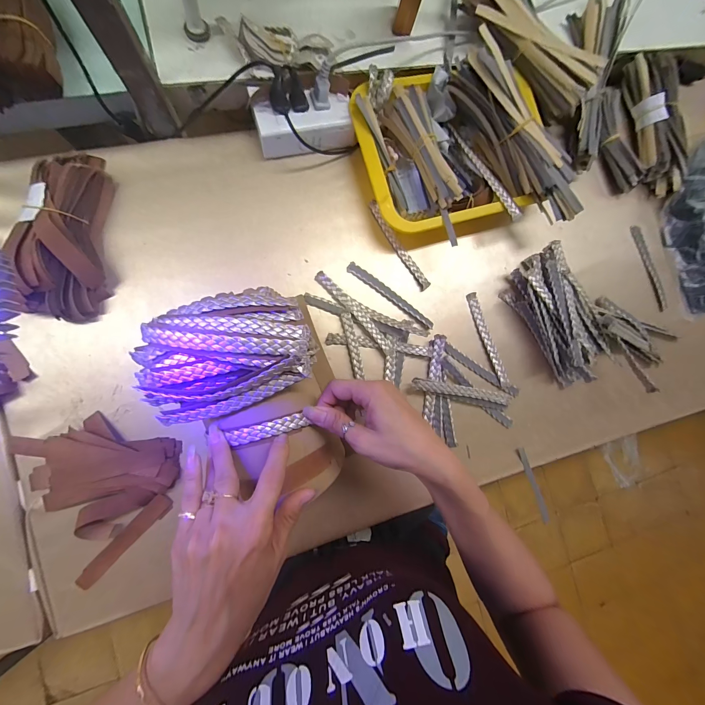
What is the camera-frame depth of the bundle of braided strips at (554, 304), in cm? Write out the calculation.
Opposite edges: (520, 263), (593, 379)
Real size across the line of sight ≈ 18.6 cm
Size in pixels = √((593 - 520)² + (379 - 263)²) = 137 px
Focal length ≈ 300 px
Depth = focal length × real size / size in pixels = 300 × 18.6 / 137 = 40.7 cm
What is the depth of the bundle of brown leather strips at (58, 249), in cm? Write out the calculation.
Opposite edges: (61, 154), (55, 318)
Real size across the line of sight ≈ 17.8 cm
Size in pixels = √((61 - 55)² + (318 - 154)²) = 164 px
Depth = focal length × real size / size in pixels = 300 × 17.8 / 164 = 32.6 cm
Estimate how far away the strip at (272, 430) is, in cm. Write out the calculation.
Opposite edges: (227, 441), (308, 419)
Real size across the line of sight ≈ 7.4 cm
Size in pixels = √((308 - 227)² + (441 - 419)²) = 84 px
Depth = focal length × real size / size in pixels = 300 × 7.4 / 84 = 26.4 cm
